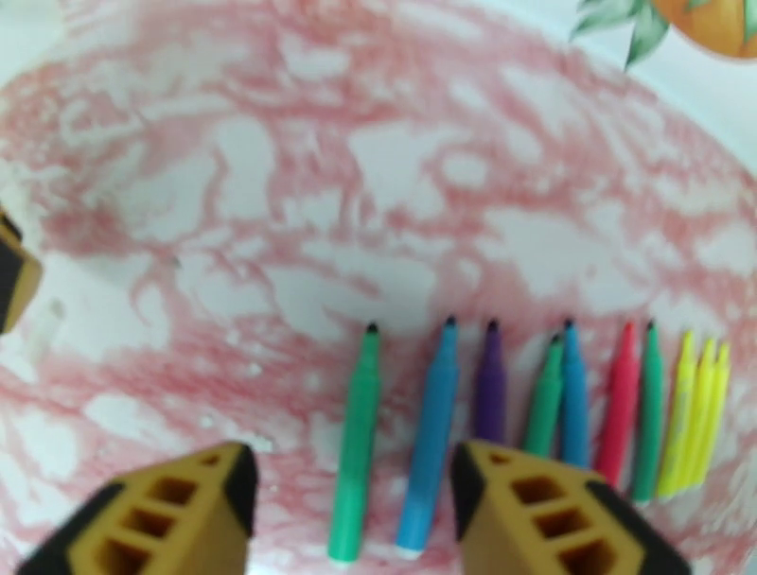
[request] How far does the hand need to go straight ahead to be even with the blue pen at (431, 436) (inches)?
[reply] 2.3 in.
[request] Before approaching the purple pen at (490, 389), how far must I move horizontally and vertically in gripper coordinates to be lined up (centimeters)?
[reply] 6.3 cm to the right, then 4.7 cm down.
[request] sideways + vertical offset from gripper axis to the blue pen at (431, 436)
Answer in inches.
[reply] 1.2 in to the right, then 2.3 in down.
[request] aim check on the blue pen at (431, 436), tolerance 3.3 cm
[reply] No.
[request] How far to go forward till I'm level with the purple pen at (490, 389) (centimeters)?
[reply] 7.5 cm.
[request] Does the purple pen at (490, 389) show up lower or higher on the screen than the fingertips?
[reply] Higher.
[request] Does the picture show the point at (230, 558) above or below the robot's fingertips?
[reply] Below.
